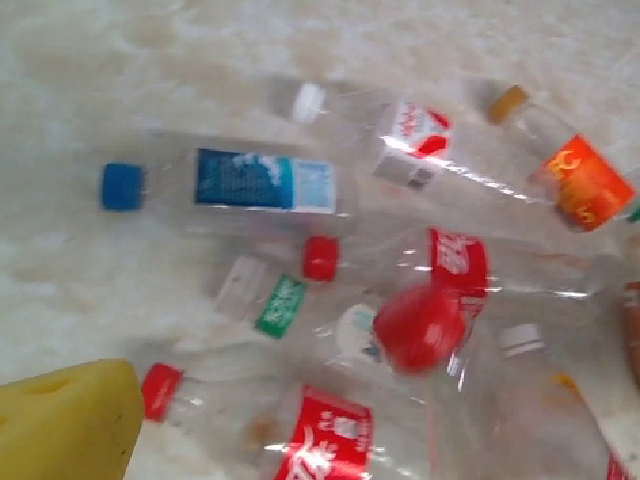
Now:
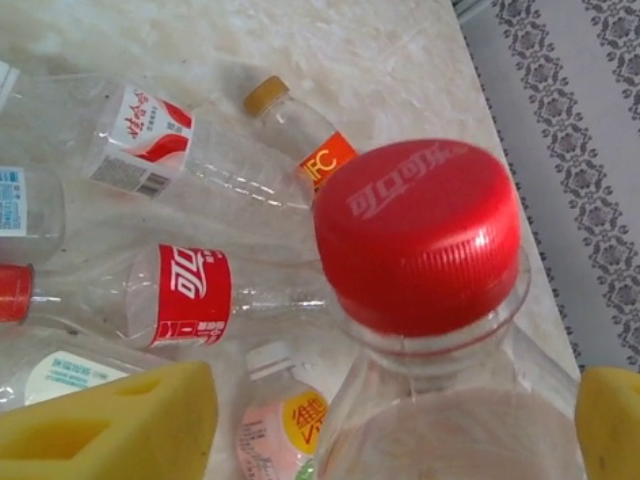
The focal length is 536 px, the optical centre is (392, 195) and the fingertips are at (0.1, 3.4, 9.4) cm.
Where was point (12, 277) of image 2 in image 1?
[325, 246]
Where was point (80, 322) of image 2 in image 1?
[372, 284]
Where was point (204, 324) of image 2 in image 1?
[466, 299]
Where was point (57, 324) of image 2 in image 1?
[356, 284]
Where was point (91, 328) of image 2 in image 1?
[379, 289]
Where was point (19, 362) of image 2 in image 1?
[332, 309]
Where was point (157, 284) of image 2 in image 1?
[428, 259]
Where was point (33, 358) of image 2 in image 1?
[340, 308]
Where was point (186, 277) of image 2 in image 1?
[450, 255]
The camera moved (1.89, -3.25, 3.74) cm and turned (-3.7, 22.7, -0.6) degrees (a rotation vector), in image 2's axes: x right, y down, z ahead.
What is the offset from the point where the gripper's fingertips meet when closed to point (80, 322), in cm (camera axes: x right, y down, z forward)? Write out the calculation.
Same point in image 1: (372, 284)
Lens distortion: small
Corrected for the turn = (372, 284) rotated by (3.7, -22.7, 0.6) degrees = (144, 254)
Shift in y = 254 - 322 = -68 px
Pixels from centre = 254 - 195 = 59 px
Depth = (focal length × move down - pixels from centre × move ahead) / shift = (536 × (-3.25) - 59 × 3.74) / (-68) = (-1742 - 220.66) / (-68) = -1962.66 / (-68) = 28.9 cm
Right of the camera ≈ -17.1 cm
Down from the camera ≈ 6.9 cm
From the fingertips = (right, down, depth) - fingertips = (-17.1, 6.9, 28.9) - (0.1, 3.4, 9.4) = (-17.2, 3.5, 19.5) cm
Between the fingers? no
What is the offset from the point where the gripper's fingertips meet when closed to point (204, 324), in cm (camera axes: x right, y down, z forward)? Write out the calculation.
Same point in image 1: (466, 299)
Lens distortion: small
Corrected for the turn = (466, 299) rotated by (3.7, -22.7, 0.6) degrees = (249, 265)
Shift in y = 265 - 324 = -59 px
Pixels from centre = 265 - 195 = 70 px
Depth = (focal length × move down - pixels from centre × move ahead) / shift = (536 × (-3.25) - 70 × 3.74) / (-59) = (-1742 - 261.8) / (-59) = -2003.8 / (-59) = 34.0 cm
Right of the camera = (x - centre x) × depth / focal length = (204 - 392) × 34.0 / 536 = -11.9 cm
Down from the camera = (y - centre y) × depth / focal length = (324 - 195) × 34.0 / 536 = 8.2 cm
From the fingertips = (right, down, depth) - fingertips = (-11.9, 8.2, 34.0) - (0.1, 3.4, 9.4) = (-12.0, 4.8, 24.6) cm
Between the fingers? no
